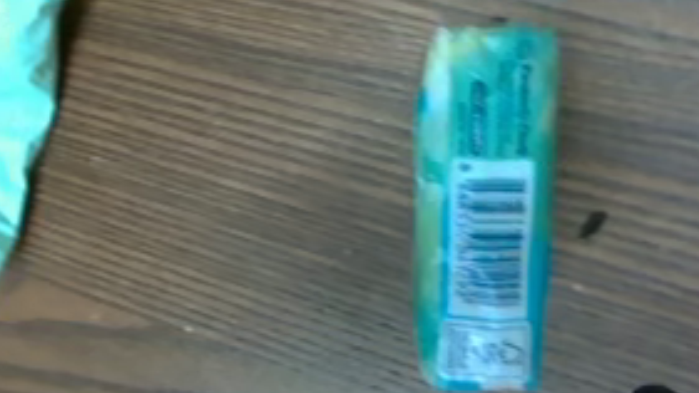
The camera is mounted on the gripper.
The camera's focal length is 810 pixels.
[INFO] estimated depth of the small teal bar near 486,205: 16.0 centimeters
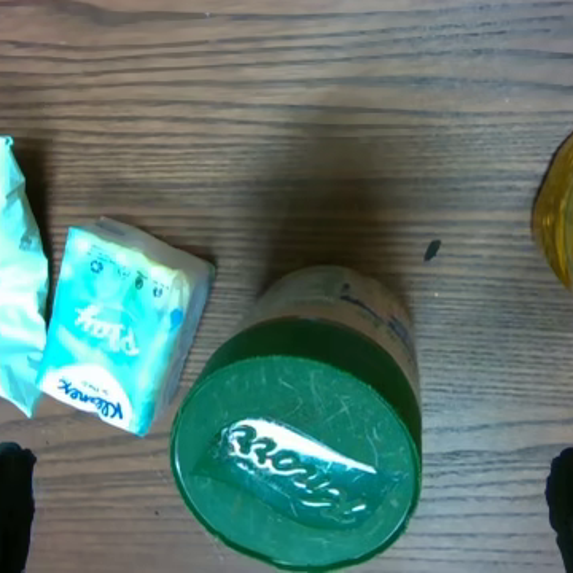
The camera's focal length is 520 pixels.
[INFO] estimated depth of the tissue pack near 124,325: 19.3 centimeters
